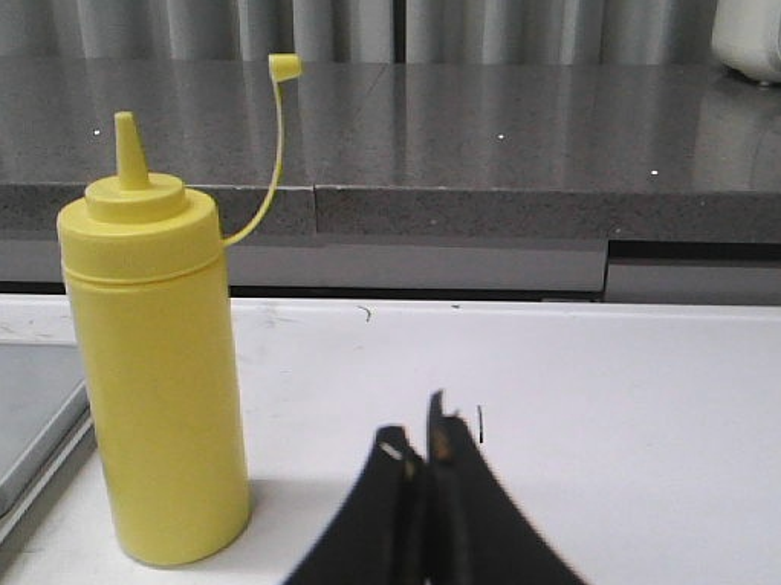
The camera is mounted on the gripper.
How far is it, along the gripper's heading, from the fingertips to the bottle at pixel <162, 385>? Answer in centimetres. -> The bottle at pixel <162, 385> is 17.6 cm ahead.
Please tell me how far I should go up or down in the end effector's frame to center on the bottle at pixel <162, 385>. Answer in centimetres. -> It's 8.1 cm down in the gripper's frame.
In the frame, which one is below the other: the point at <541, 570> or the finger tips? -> In the frame, the point at <541, 570> is below the finger tips.
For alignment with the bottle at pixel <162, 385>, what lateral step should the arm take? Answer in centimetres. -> My estimate is 10.6 cm to the left.
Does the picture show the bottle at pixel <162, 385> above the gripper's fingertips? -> Yes.
